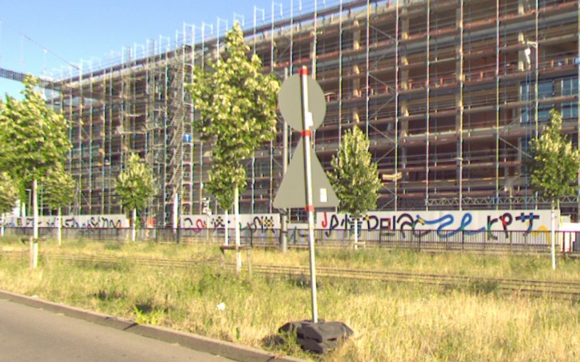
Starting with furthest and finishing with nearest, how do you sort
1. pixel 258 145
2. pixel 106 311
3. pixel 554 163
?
pixel 554 163 > pixel 258 145 > pixel 106 311

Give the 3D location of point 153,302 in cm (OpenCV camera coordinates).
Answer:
(-208, 185, 1136)

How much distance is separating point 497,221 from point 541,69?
1139cm

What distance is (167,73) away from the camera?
80.5 metres

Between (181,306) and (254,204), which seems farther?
(254,204)

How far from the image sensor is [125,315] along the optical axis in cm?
1022

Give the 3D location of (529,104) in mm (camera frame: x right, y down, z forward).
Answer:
(16803, -5235, 48066)

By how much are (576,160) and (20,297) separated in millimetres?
19965

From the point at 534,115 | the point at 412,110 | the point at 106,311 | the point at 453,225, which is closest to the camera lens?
the point at 106,311

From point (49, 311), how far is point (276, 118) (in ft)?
21.7

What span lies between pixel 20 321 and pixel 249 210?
197ft

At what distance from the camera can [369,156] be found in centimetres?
3330

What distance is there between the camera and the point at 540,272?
73.0 ft

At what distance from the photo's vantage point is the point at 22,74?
2877 cm

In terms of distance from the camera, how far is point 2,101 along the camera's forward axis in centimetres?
2350

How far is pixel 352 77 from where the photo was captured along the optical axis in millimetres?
60200

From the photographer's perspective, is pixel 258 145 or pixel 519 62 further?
pixel 519 62

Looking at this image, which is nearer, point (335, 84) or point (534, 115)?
point (534, 115)

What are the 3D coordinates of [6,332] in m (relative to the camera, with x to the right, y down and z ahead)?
(-3.67, 1.95, 9.80)

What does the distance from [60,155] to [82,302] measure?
12.7m

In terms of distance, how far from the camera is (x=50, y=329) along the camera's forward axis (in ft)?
32.7

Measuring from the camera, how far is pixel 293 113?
7.31 m

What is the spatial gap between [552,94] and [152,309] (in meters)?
42.9
